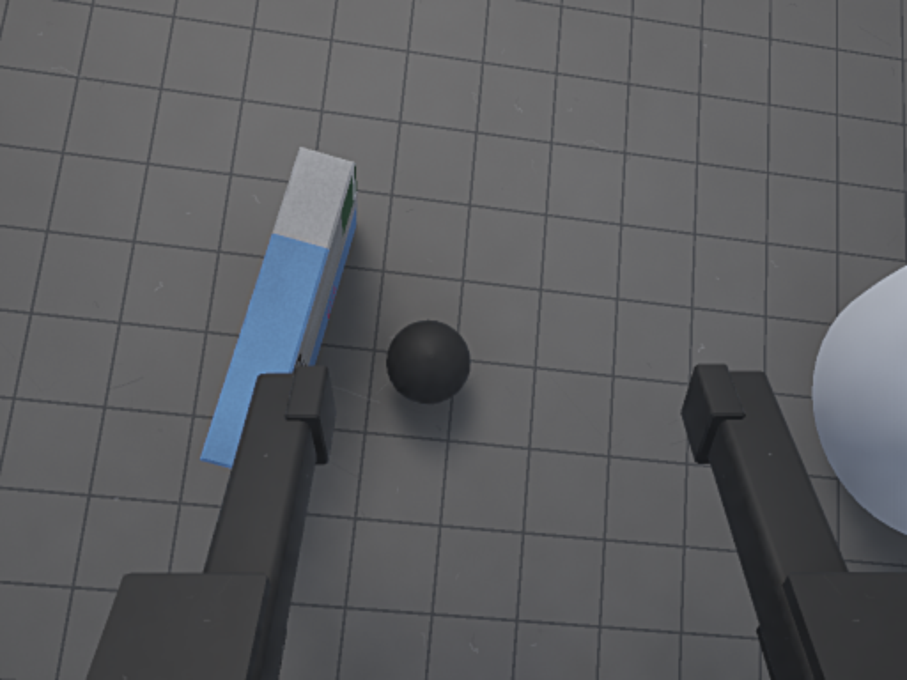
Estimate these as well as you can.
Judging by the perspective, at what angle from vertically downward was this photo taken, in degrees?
12
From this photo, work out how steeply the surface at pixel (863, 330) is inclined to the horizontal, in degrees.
85
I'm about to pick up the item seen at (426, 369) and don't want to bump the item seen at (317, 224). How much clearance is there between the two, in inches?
0.8
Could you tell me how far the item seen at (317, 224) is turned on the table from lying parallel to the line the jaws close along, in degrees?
75
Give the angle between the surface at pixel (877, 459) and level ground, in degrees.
85
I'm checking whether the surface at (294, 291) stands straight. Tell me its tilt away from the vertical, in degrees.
90
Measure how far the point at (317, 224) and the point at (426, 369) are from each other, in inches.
2.0
